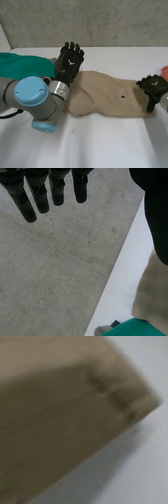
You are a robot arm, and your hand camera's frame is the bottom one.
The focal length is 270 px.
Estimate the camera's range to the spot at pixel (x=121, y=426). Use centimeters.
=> The spot at pixel (x=121, y=426) sits about 25.4 centimeters away.
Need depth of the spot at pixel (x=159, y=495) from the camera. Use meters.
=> Estimated at 0.223 meters.
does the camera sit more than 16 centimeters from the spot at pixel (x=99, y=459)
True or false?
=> True.
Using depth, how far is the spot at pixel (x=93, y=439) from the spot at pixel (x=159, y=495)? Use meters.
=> Looks like 0.075 meters.
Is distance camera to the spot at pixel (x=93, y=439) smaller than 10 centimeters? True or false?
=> False.
